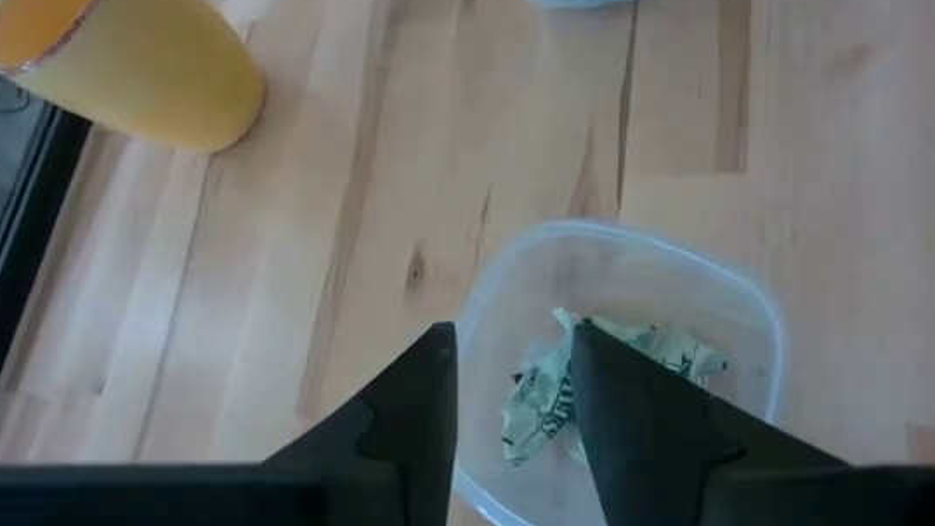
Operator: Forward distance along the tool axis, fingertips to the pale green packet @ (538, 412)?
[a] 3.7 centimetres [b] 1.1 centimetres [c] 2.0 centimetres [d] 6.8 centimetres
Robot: [d]
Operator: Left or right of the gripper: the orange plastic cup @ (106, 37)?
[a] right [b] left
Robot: [b]
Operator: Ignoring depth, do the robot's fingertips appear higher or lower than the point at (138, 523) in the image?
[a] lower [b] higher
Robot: [b]
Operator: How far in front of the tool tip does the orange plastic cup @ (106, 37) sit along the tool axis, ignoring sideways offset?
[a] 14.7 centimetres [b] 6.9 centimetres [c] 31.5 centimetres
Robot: [a]
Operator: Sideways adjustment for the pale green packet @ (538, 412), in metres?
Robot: 0.015 metres right.
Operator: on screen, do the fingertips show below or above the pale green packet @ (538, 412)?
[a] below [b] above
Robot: [b]
